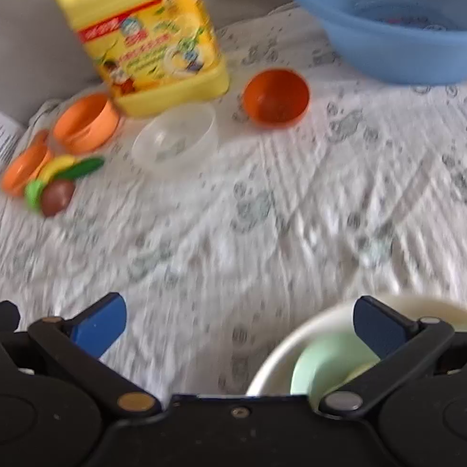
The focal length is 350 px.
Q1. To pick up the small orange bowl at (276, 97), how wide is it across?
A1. 0.065 m.

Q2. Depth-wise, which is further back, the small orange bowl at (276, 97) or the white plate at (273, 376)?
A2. The small orange bowl.

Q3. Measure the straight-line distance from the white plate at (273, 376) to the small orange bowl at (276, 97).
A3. 0.263 m.

